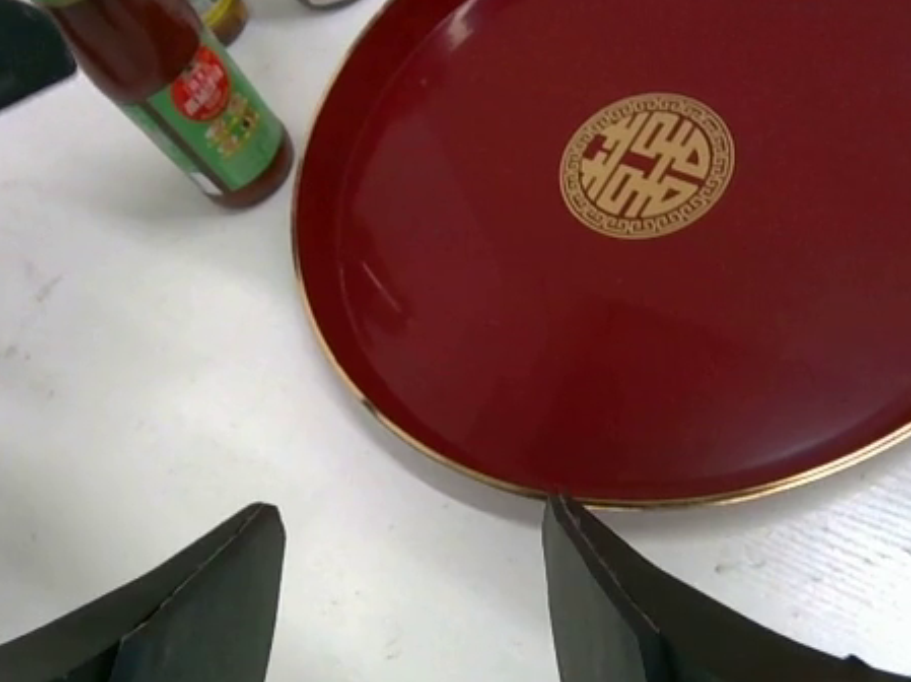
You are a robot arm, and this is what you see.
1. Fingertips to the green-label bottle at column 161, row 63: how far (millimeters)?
257 mm
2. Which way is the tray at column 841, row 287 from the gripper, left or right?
right
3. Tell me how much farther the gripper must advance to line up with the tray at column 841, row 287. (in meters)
0.136 m
